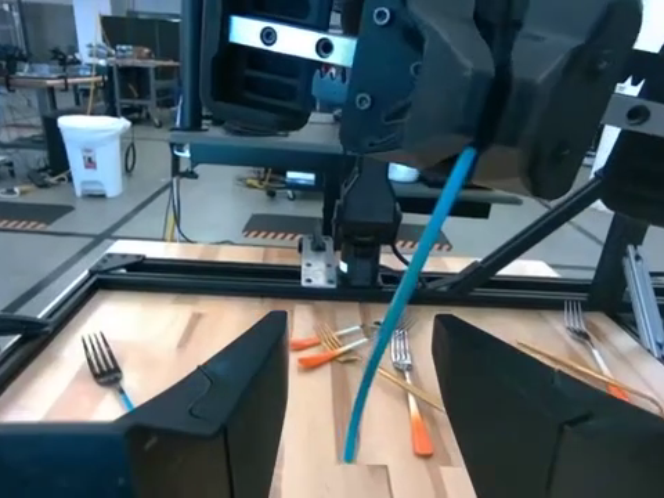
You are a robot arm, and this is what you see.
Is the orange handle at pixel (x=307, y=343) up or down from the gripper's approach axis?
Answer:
Move down.
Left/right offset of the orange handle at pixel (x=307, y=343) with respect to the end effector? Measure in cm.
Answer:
2.8 centimeters to the left.
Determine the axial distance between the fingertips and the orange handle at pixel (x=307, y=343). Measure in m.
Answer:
It's 0.363 meters.
